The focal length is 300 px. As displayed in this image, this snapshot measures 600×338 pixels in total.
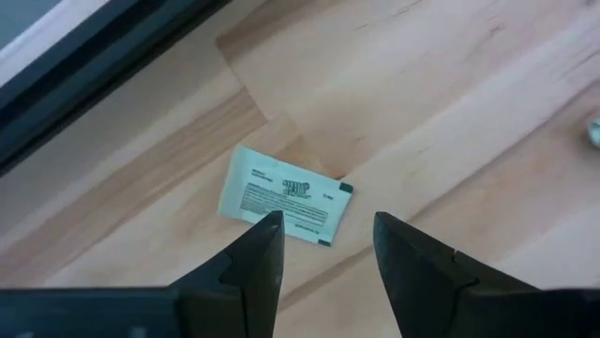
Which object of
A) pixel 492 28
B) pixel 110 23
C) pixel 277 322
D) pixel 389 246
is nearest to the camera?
pixel 389 246

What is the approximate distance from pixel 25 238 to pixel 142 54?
114mm

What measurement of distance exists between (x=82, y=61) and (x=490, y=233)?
0.209 metres

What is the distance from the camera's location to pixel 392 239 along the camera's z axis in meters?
0.088

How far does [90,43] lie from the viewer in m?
0.122

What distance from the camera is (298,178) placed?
151 millimetres

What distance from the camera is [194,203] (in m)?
0.153

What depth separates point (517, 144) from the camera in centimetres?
15.2

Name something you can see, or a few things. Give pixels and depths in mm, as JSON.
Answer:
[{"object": "single packet", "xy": [285, 197], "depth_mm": 152}, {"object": "black table frame rail", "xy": [84, 66], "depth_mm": 123}]

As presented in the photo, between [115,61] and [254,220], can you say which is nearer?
[115,61]

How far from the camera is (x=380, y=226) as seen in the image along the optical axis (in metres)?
0.098

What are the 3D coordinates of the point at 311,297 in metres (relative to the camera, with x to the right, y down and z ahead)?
(0.005, 0.068, 0.165)

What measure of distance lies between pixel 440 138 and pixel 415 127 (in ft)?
0.046

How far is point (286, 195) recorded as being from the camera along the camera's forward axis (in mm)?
152

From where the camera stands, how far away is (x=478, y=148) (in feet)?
0.497

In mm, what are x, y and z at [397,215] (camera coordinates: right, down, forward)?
(49, 22, 157)

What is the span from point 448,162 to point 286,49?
9.7 cm
